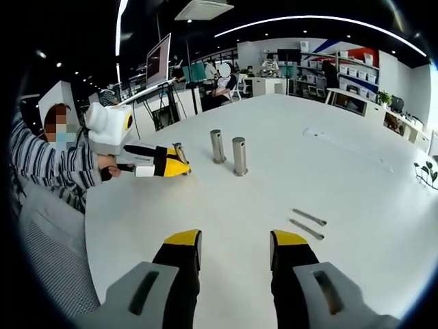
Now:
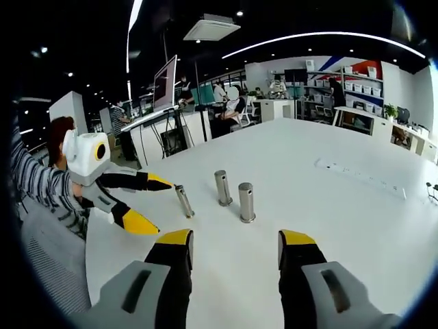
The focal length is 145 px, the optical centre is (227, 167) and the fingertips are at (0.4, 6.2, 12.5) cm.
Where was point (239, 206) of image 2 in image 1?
[232, 163]
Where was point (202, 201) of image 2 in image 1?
[198, 160]
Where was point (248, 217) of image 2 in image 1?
[240, 170]
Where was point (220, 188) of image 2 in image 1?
[215, 146]
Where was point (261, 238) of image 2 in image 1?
[254, 192]
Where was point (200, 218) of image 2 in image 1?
[196, 176]
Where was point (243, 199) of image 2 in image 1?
[237, 152]
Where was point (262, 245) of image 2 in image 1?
[255, 198]
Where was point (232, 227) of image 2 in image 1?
[225, 181]
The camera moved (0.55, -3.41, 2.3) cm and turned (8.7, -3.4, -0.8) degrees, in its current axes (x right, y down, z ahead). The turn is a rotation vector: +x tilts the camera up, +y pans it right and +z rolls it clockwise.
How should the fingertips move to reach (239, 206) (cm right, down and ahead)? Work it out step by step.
Match in image 1: (232, 163)
Lens distortion: small
With the camera's turn undone = (232, 163) rotated by (-8.7, 3.4, 0.8) degrees = (241, 185)
Shift in y = 185 - 206 = -21 px
Pixels from centre = 185 - 167 = 18 px
Depth = (focal length * move down - pixels from centre * move ahead) / shift = (145 * (-3.41) - 18 * 2.3) / (-21) = (-494.45 - 41.4) / (-21) = -535.85 / (-21) = 25.5 cm
Right of the camera: about 2.0 cm
Down from the camera: about 7.0 cm
From the fingertips = (right, down, depth) - fingertips = (2.0, 7.0, 25.5) - (0.4, 6.2, 12.5) = (1.6, 0.8, 13.0) cm
Would the fingertips close on that exact spot? no
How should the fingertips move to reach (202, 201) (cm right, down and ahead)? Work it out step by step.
Match in image 1: (198, 160)
Lens distortion: small
With the camera's turn undone = (198, 160) rotated by (-8.7, 3.4, 0.8) degrees = (207, 182)
Shift in y = 182 - 201 = -19 px
Pixels from centre = 182 - 167 = 15 px
Depth = (focal length * move down - pixels from centre * move ahead) / shift = (145 * (-3.41) - 15 * 2.3) / (-19) = (-494.45 - 34.5) / (-19) = -528.95 / (-19) = 27.8 cm
Right of the camera: about -5.0 cm
Down from the camera: about 6.5 cm
From the fingertips = (right, down, depth) - fingertips = (-5.0, 6.5, 27.8) - (0.4, 6.2, 12.5) = (-5.4, 0.3, 15.3) cm
Would the fingertips close on that exact spot? no
